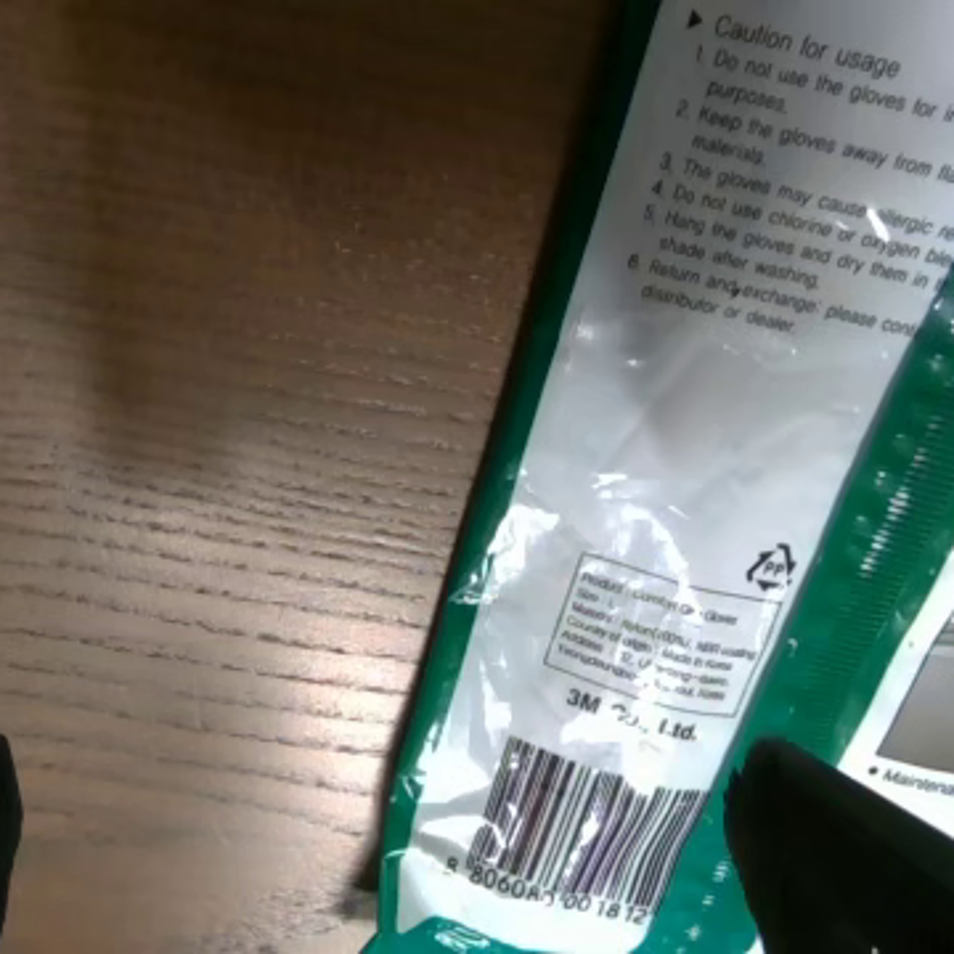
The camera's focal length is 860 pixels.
Q1. Quick one: fingertip distance to the barcode at (584, 836)?
A: 14.4 cm
B: 3.9 cm
C: 7.5 cm
D: 2.1 cm
A1. C: 7.5 cm

